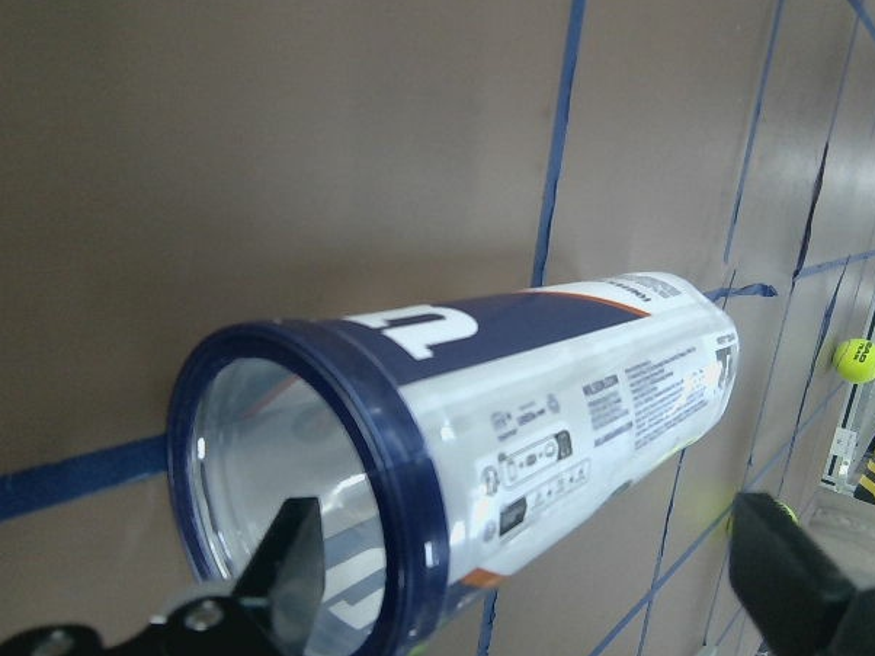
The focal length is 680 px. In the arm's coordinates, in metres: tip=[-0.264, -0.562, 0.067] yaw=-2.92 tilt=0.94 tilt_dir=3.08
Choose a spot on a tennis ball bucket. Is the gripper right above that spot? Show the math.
Tennis ball bucket: pixel (457, 434)
Where the gripper would land: (526, 505)
Gap right in the image ~ -0.021 m
Gap up in the image ~ 0.029 m
Image right, in the arm's axes = (cos(yaw), sin(yaw)) = (cos(-2.92), sin(-2.92)) = (-0.976, -0.220)
Image up, in the arm's axes = (-sin(yaw), cos(yaw)) = (0.220, -0.976)
Move = gap right * image right + gap up * image up = -0.021 * (-0.976, -0.220) + 0.029 * (0.220, -0.976) = (0.027, -0.024) m
New position = tip + move = (-0.264, -0.562) + (0.027, -0.024) = (-0.237, -0.586) m
Distance to move = sqrt(0.027**2 + (-0.024)**2) = 0.036 m
Lined up (within 0.02 m)? 0.036 >= 0.02, so no
